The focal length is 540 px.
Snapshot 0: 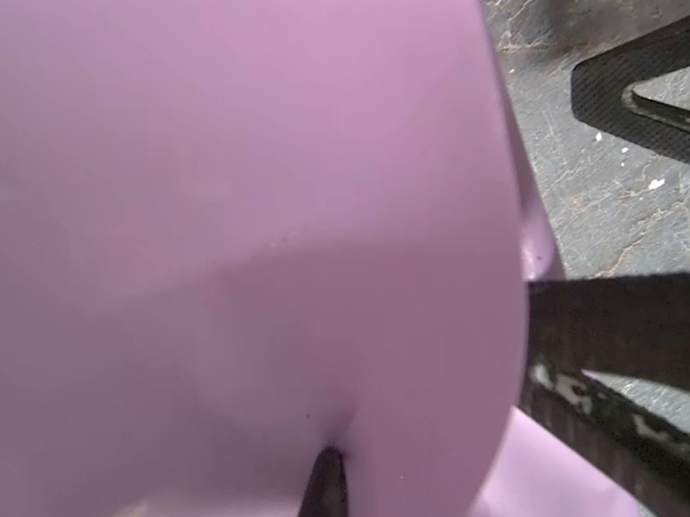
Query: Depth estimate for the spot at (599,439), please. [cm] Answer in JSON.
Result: {"value_cm": 8.4}
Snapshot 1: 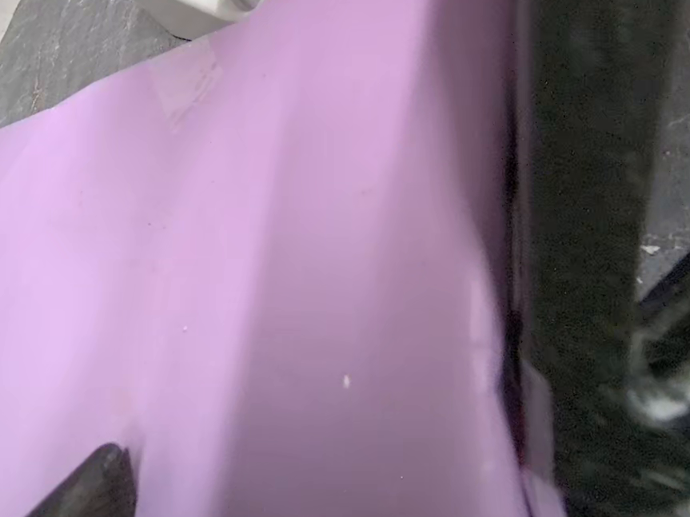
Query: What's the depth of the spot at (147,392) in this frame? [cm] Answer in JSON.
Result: {"value_cm": 10.4}
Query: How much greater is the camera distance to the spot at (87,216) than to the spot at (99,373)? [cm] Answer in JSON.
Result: {"value_cm": 2.2}
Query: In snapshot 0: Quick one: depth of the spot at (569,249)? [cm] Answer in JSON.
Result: {"value_cm": 18.9}
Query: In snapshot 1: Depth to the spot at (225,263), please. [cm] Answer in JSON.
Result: {"value_cm": 9.9}
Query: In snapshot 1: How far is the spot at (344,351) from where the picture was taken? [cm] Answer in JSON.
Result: {"value_cm": 8.1}
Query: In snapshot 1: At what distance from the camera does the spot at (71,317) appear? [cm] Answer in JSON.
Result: {"value_cm": 12.8}
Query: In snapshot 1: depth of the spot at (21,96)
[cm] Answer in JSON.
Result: {"value_cm": 37.6}
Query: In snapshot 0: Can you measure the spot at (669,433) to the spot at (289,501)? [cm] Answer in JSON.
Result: {"value_cm": 6.7}
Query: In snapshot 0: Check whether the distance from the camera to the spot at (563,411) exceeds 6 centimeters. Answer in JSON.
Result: {"value": true}
